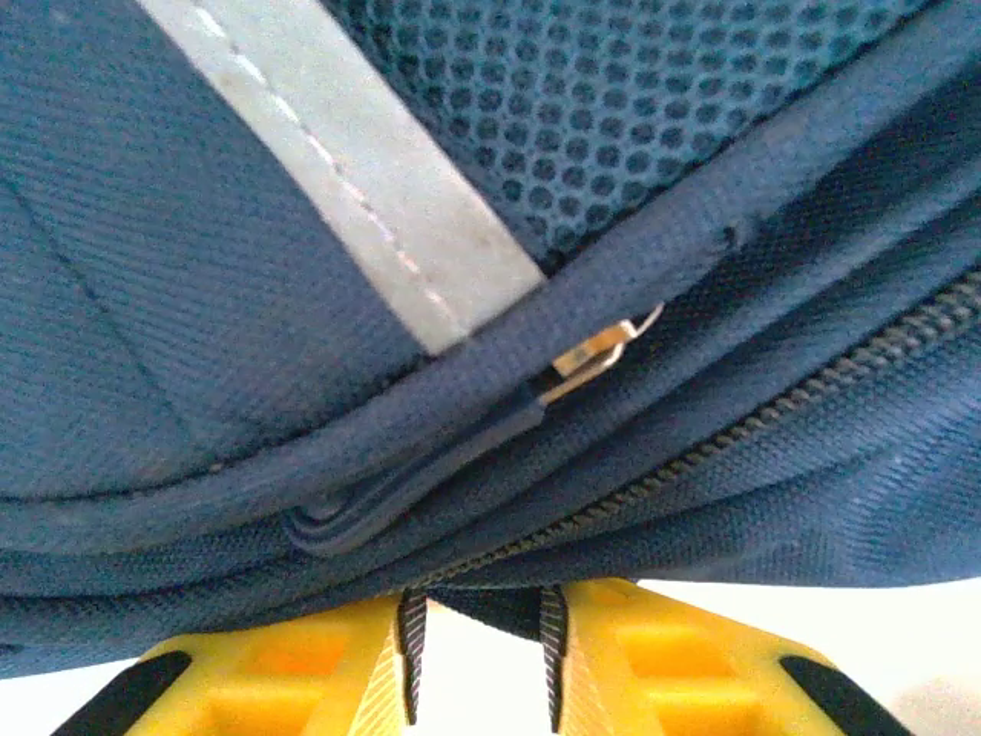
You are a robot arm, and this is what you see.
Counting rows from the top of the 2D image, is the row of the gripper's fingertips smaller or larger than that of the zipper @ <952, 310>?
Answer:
larger
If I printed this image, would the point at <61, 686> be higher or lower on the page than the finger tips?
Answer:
lower
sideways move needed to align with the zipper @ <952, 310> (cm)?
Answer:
right by 4.0
